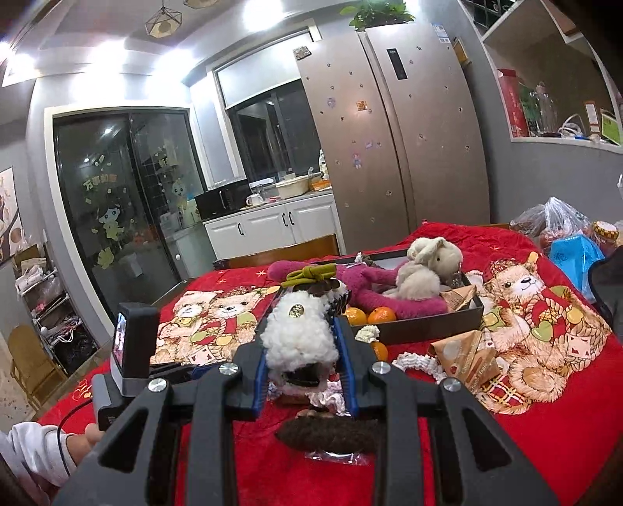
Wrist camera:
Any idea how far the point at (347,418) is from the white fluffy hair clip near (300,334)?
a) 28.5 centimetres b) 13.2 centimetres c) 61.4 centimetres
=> b) 13.2 centimetres
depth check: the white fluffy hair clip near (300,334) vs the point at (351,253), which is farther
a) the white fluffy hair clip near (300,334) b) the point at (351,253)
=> b) the point at (351,253)
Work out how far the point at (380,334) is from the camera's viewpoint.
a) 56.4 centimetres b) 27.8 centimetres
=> b) 27.8 centimetres
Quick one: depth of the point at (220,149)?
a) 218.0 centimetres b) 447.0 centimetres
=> a) 218.0 centimetres
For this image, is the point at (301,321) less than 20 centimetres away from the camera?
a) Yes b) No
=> a) Yes
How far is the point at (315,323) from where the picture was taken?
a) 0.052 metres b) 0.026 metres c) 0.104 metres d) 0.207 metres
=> c) 0.104 metres
